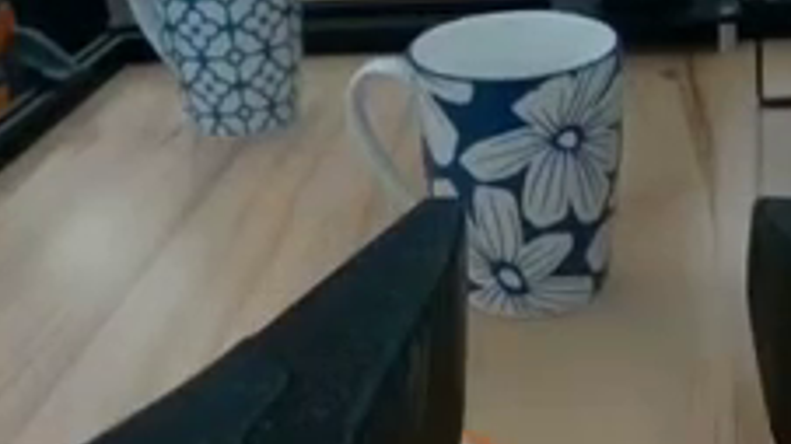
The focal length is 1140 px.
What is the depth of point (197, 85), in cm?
63.9
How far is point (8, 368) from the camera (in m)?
0.44
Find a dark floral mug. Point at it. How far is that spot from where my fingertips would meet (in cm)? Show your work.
Where the fingertips would meet: at (632, 263), depth ≈ 11.0 cm
Dark floral mug: at (519, 152), depth ≈ 42.1 cm
Forward = object depth − fingertip depth = 42.1 − 11.0 = 31.1 cm
Right of the fingertips ≈ -1.3 cm
Down from the fingertips ≈ 1.3 cm
Distance = √(forward² + right² + down²) = √(31.1² + (-1.3)² + 1.3²) = 31.2 cm
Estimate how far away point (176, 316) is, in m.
0.48
